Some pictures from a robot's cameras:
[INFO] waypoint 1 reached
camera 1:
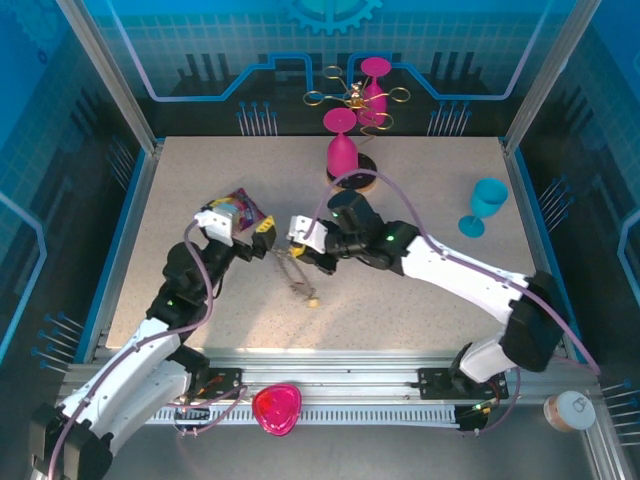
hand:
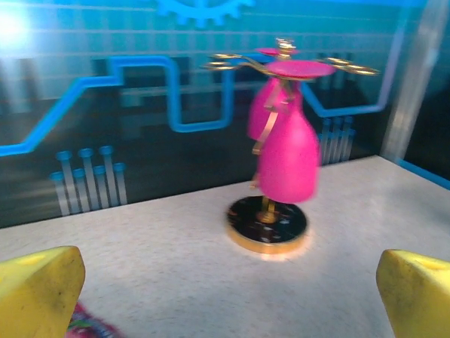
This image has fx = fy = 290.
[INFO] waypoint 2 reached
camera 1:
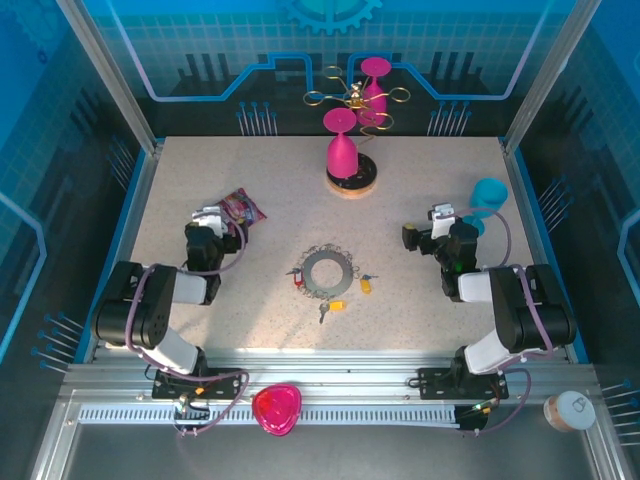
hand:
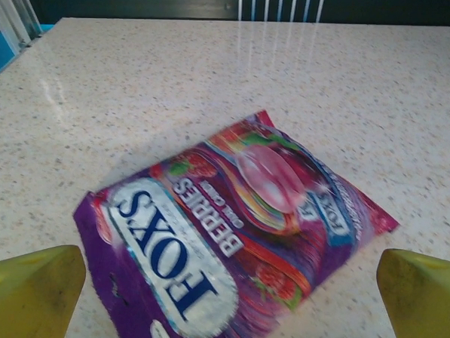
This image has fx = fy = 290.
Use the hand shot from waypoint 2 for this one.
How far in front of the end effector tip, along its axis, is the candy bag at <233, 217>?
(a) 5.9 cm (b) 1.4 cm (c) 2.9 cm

(a) 5.9 cm

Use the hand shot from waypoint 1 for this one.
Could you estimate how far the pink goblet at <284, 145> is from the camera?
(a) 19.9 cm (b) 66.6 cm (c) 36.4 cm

(c) 36.4 cm

